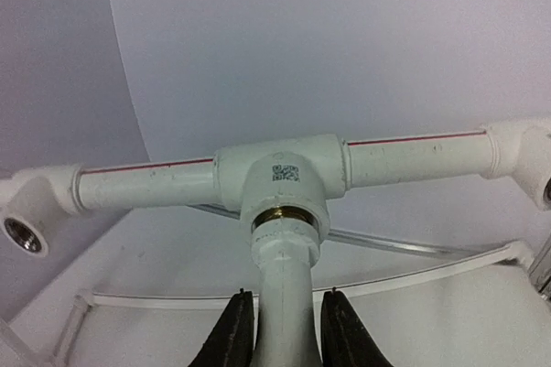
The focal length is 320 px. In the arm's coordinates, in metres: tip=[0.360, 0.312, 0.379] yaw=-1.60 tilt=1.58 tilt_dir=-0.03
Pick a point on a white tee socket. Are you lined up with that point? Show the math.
White tee socket: pixel (284, 175)
Going straight down, the gripper lands at: (293, 305)
Gap right in the image ≈ -0.002 m
Gap up in the image ≈ 0.052 m
Image right, in the arm's axes = (cos(yaw), sin(yaw)) = (cos(-1.60), sin(-1.60)) = (-0.029, -1.000)
Image up, in the arm's axes = (-sin(yaw), cos(yaw)) = (1.000, -0.029)
Move = gap right × image right + gap up × image up = -0.002 × (-0.029, -1.000) + 0.052 × (1.000, -0.029) = (0.052, 0.000) m
Goal = tip + move = (0.360, 0.312) + (0.052, 0.000) = (0.412, 0.312) m
Length of the move = √(0.052² + 0.000²) = 0.052 m
Lined up (within 0.02 m)? 0.052 ≥ 0.02, so no
